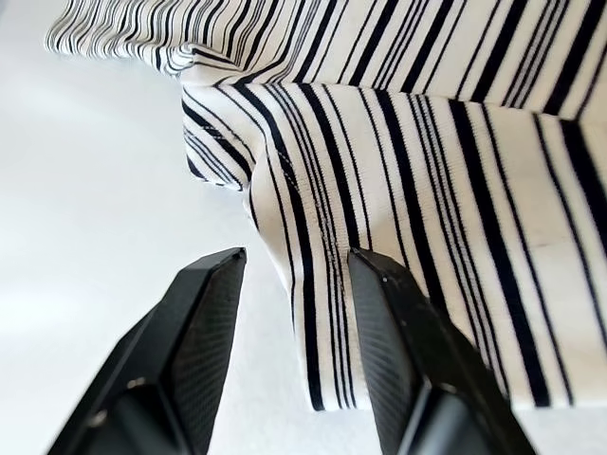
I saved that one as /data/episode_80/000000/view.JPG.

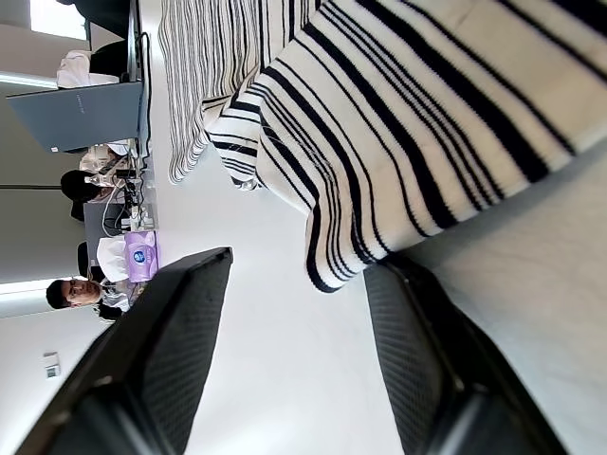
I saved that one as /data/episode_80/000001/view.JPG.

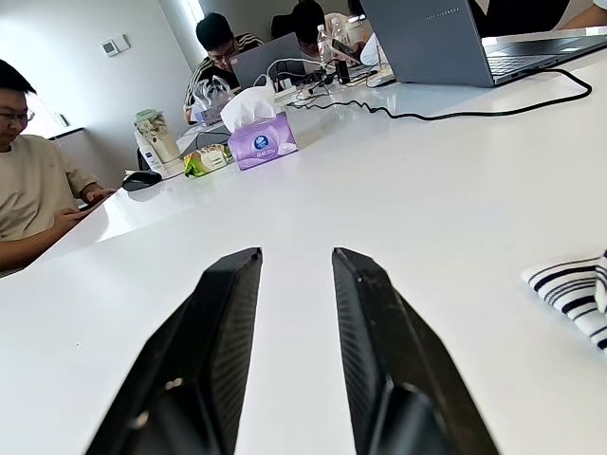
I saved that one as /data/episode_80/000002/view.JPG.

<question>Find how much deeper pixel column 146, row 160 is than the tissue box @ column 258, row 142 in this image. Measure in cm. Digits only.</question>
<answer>30.5</answer>
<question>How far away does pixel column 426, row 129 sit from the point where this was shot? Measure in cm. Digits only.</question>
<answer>46.6</answer>
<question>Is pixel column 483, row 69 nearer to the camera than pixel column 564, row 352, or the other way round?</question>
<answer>pixel column 564, row 352</answer>
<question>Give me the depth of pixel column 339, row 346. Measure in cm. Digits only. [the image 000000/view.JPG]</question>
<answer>10.0</answer>
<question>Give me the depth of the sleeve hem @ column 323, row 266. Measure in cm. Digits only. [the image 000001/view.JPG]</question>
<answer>9.0</answer>
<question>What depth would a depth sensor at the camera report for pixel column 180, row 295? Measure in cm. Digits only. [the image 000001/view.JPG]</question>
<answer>6.5</answer>
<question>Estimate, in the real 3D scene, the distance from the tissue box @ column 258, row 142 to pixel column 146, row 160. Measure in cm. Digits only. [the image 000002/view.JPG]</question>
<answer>49.9</answer>
